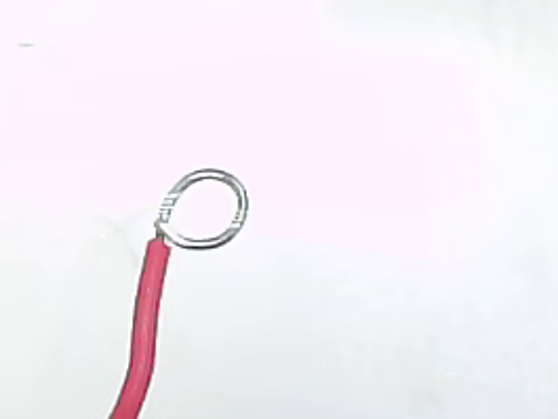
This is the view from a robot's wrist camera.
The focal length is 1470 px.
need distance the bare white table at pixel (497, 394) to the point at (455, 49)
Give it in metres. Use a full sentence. The distance separating the bare white table at pixel (497, 394) and the point at (455, 49) is roughly 0.069 m.
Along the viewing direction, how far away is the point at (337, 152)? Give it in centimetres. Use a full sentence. From the viewpoint of this photo, the point at (337, 152) is 26.7 cm away.
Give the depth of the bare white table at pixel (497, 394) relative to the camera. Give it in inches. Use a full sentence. In camera coordinates, the bare white table at pixel (497, 394) has a depth of 9.8 in.
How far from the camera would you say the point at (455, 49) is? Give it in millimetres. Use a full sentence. In camera coordinates, the point at (455, 49) has a depth of 277 mm.
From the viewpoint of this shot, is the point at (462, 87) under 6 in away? no
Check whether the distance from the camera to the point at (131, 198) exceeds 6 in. yes
